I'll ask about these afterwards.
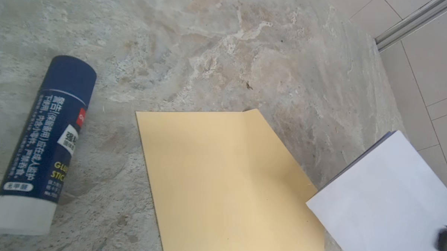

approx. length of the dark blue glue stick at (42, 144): 9.7 centimeters
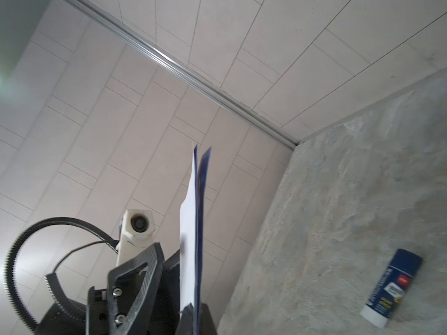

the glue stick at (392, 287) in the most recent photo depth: 26.0 centimeters
